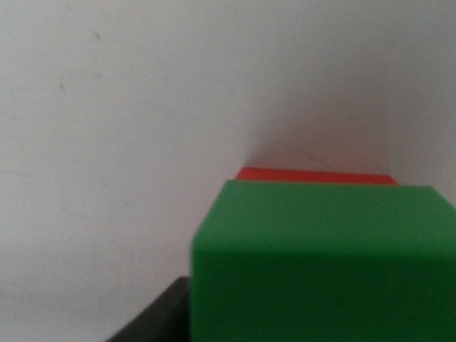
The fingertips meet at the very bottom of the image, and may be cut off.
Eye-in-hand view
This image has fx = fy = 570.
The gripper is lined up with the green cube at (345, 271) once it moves 2 mm right and 23 mm up.
